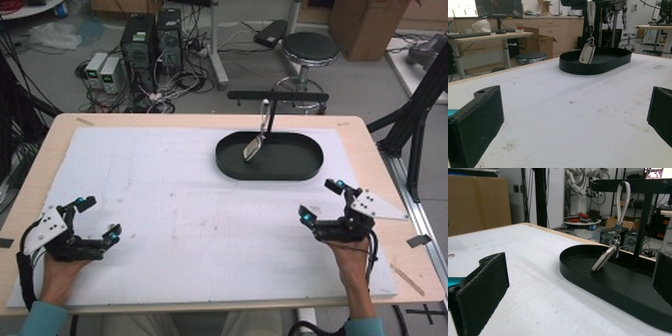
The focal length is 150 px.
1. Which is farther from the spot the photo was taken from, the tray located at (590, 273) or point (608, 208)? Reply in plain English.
It would be point (608, 208).
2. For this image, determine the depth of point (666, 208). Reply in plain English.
Looks like 4.3 feet.
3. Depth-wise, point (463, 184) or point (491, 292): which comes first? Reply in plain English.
Point (491, 292) is nearer.
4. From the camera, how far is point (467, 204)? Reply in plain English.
Close to 5.6 feet.
